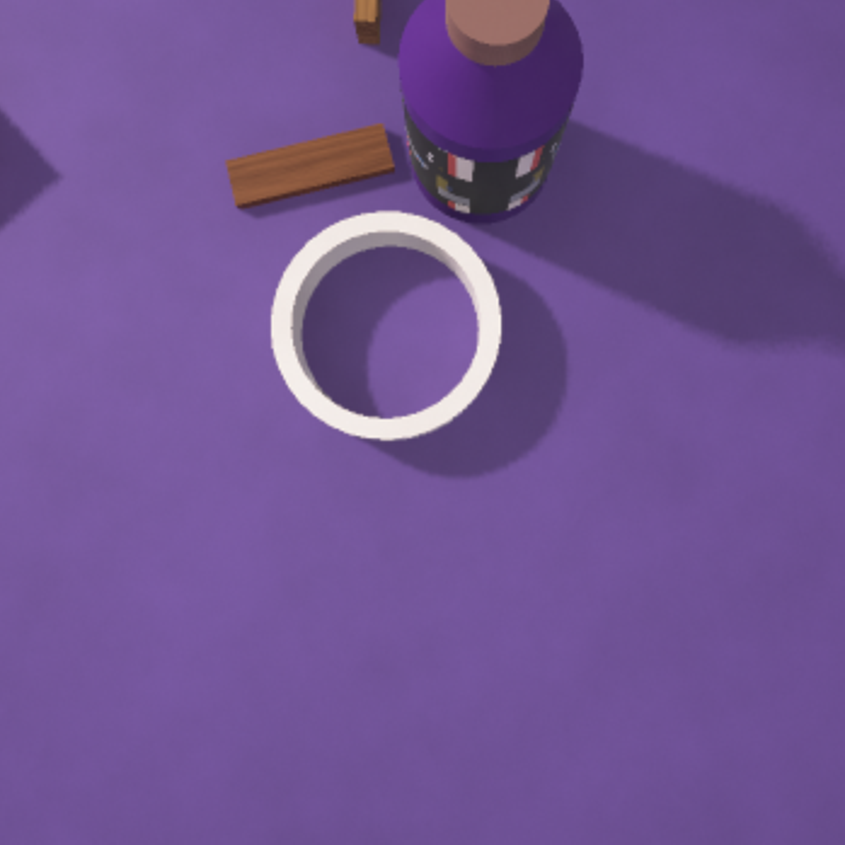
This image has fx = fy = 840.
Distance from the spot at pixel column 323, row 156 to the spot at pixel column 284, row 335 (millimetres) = 83
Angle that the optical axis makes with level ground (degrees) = 87
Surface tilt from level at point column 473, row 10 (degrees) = 0
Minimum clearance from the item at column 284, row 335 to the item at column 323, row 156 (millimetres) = 22
